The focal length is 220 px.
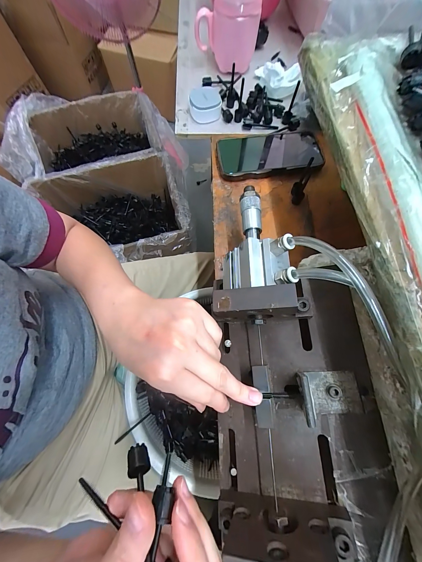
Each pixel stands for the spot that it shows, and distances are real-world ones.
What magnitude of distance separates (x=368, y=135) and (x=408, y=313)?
15.3 cm

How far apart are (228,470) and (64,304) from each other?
0.317 metres

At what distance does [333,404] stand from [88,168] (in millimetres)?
837

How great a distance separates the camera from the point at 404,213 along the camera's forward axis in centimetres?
15.5

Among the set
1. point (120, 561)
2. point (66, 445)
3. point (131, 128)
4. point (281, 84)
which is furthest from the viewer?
point (131, 128)

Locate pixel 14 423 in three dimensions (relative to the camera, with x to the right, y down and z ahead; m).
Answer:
(-0.189, 0.137, 0.211)

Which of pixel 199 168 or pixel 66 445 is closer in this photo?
pixel 66 445

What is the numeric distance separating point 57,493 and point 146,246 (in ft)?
1.631

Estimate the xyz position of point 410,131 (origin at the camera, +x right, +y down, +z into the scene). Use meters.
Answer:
(0.171, -0.128, 0.187)

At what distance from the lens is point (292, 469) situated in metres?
0.197

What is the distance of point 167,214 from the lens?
0.889 m

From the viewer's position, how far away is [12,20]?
1.050m

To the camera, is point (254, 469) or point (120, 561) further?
point (254, 469)

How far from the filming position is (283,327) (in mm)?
235

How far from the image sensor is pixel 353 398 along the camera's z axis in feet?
0.640

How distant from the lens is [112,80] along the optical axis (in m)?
1.302

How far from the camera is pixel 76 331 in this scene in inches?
13.32

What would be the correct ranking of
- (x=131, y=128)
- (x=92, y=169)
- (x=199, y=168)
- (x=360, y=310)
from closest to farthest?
(x=360, y=310) < (x=92, y=169) < (x=131, y=128) < (x=199, y=168)

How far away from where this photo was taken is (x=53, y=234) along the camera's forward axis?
26.3 centimetres

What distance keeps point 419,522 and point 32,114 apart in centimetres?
126.9

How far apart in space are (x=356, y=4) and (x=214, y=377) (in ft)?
1.613

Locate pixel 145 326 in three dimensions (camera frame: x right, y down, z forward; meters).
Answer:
(-0.051, 0.035, 0.170)

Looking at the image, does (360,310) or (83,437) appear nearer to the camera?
(360,310)
